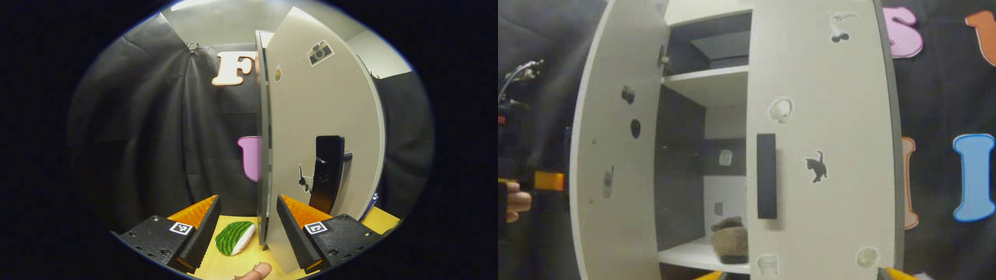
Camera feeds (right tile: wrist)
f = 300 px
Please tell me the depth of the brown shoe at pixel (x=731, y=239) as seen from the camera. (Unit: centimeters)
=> About 55.9 centimeters.
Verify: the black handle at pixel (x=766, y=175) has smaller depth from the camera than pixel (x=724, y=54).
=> Yes.
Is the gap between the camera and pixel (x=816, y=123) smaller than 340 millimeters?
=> No.
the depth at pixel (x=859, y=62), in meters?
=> About 0.492 meters.
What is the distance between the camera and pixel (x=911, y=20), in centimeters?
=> About 78.1 centimeters.
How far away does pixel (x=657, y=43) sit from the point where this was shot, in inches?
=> About 24.7 inches.
